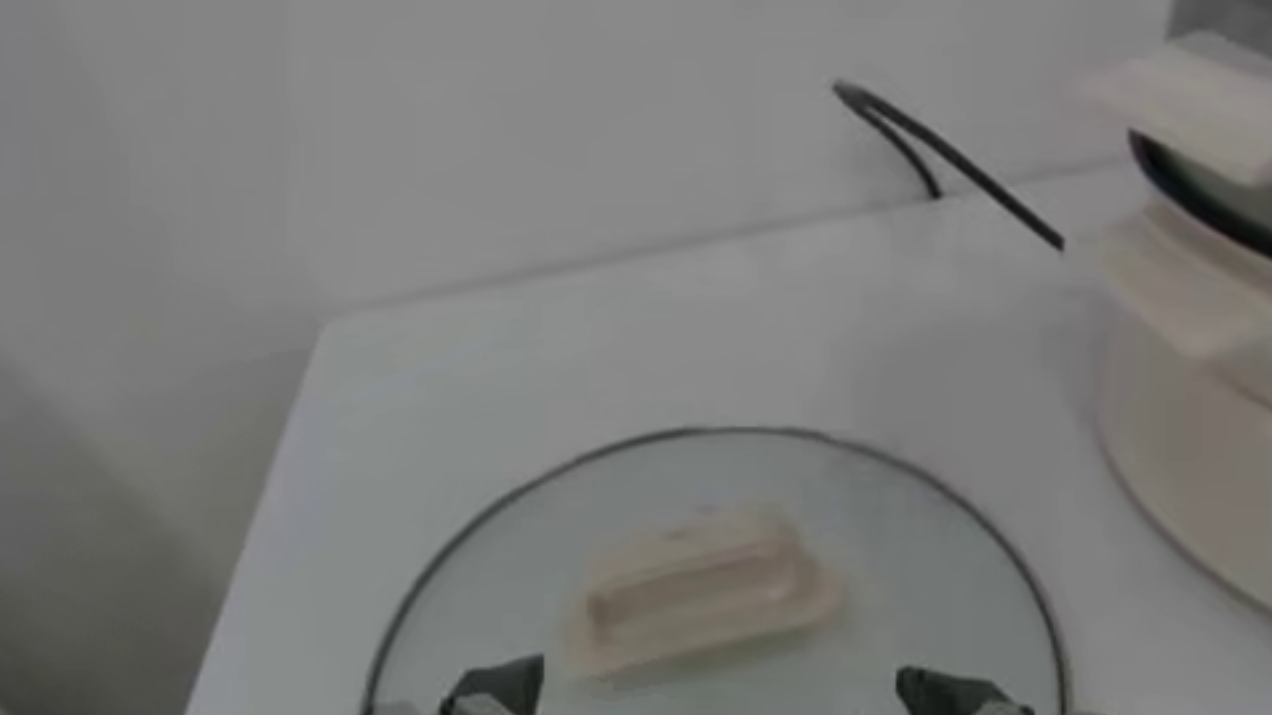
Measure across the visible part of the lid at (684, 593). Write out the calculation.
True size ≈ 27.2 cm
Endpoints: (414, 593), (1041, 593)
Size in pixels = 1041 - 414 = 627 px
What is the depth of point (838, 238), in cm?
60.4
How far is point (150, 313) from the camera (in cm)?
59.2
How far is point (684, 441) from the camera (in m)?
0.450
